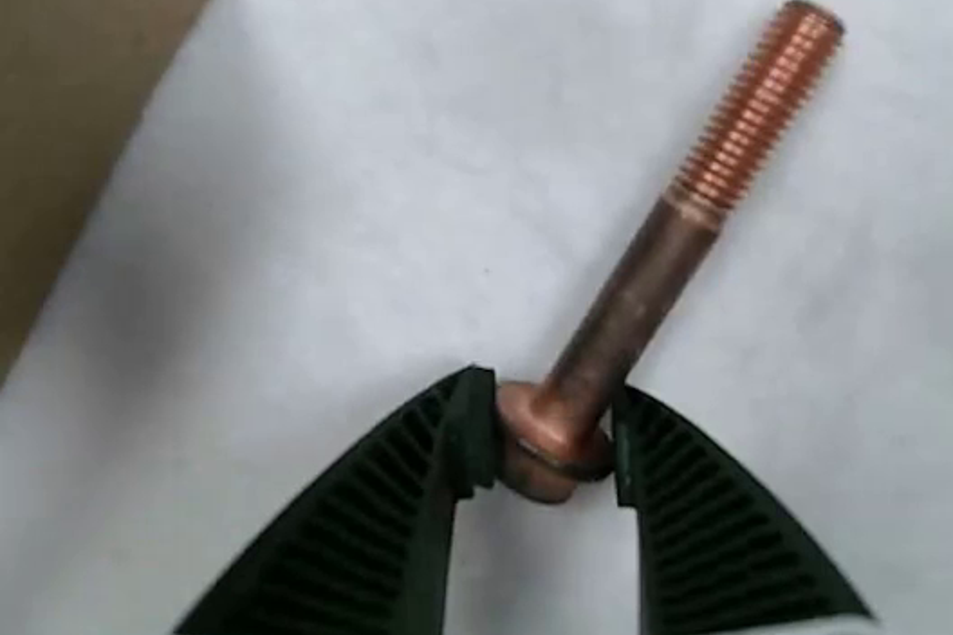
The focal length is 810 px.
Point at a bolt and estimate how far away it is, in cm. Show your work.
Location: (668, 240)
Endpoints: (520, 491), (789, 1)
Apparent size = √((789 - 520)² + (491 - 1)²) = 559 px
Physical size ≈ 8.1 cm
Distance = focal length × physical size / apparent size = 810 × 8.1 / 559 = 11.7 cm
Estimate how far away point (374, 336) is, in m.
0.13
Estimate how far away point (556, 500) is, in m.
0.13
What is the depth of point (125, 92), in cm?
11.7
